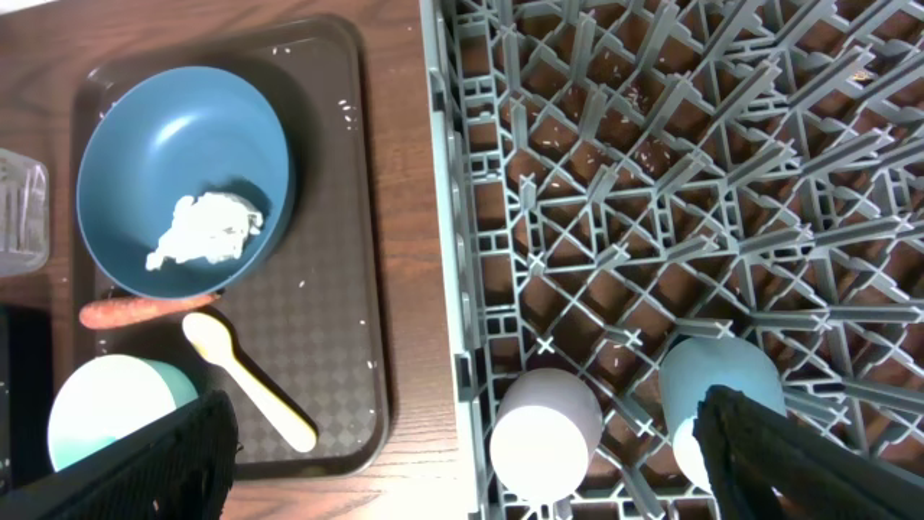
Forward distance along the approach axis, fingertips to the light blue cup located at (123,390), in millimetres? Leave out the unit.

251

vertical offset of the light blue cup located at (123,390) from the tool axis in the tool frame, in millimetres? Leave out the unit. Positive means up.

-207

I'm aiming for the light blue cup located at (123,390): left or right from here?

left

